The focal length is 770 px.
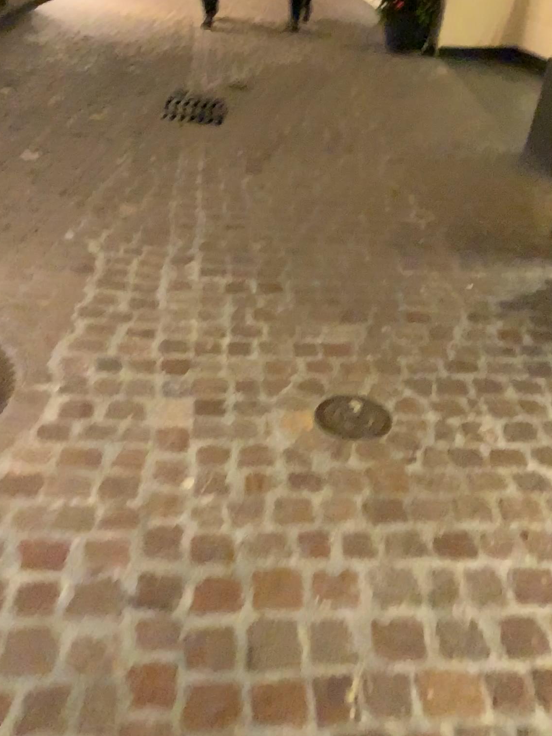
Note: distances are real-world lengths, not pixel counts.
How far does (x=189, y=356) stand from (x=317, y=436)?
0.50 m

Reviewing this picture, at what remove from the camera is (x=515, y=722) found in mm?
1328

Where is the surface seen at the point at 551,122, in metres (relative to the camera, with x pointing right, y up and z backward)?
(1.40, 1.25, -3.85)

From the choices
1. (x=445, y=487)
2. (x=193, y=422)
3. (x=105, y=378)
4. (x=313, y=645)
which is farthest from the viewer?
(x=105, y=378)

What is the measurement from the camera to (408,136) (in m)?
4.41

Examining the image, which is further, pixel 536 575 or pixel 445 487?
pixel 445 487

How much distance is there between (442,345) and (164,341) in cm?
86

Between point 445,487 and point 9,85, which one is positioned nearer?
point 445,487

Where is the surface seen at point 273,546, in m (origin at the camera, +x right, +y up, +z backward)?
(0.00, -0.37, -1.64)

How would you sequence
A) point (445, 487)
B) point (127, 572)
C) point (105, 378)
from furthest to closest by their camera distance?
1. point (105, 378)
2. point (445, 487)
3. point (127, 572)

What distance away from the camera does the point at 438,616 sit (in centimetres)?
151

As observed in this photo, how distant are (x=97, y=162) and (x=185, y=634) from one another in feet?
8.84

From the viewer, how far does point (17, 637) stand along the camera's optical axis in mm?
1408

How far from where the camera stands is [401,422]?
206cm

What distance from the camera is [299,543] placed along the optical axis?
1.65 m

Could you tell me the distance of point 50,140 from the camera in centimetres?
381

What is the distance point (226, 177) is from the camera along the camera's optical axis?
142 inches

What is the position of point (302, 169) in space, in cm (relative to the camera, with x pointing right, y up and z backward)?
(13, 98, -377)

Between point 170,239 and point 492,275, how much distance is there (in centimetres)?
122

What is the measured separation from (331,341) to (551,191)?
1.99 metres

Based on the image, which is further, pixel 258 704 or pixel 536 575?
pixel 536 575

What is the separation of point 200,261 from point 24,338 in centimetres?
77

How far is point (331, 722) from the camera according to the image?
1.31 meters
